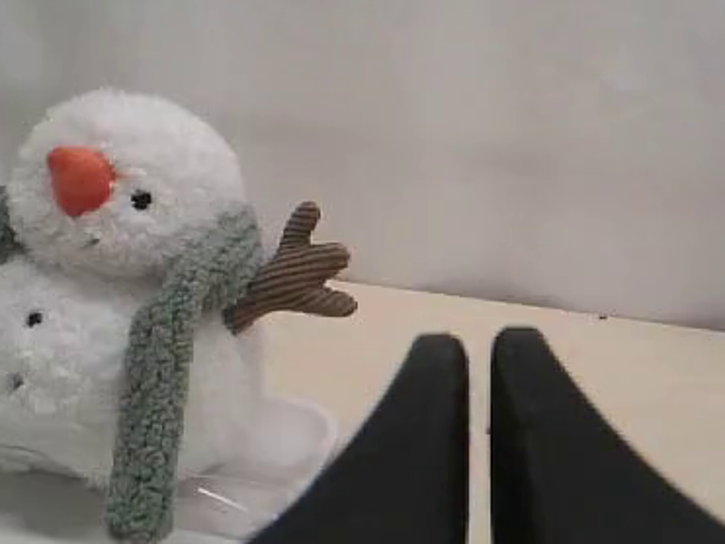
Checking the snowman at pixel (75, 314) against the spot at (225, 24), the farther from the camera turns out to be the spot at (225, 24).
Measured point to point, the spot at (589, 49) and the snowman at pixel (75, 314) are four hundred ten millimetres apart.
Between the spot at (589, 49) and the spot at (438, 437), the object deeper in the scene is the spot at (589, 49).
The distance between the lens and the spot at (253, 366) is four hundred ninety-two millimetres.
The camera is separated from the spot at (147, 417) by four hundred sixteen millimetres.
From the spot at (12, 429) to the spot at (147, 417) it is sixty-nine millimetres.
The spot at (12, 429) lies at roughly four hundred forty-five millimetres from the camera.
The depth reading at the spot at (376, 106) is seven hundred eleven millimetres.
